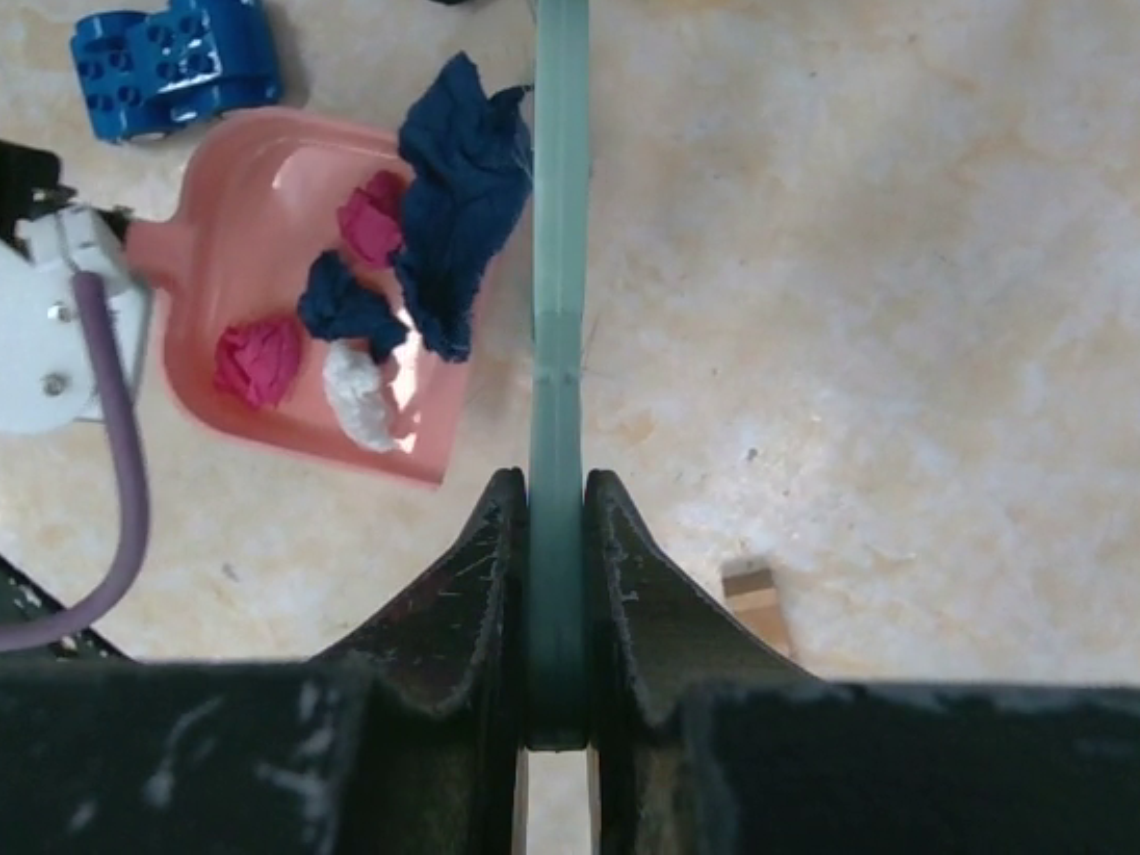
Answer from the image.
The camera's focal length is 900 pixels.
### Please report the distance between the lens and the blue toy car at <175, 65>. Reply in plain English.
Depth: 40.2 cm.

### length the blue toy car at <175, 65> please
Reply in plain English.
Approximately 9.8 cm.

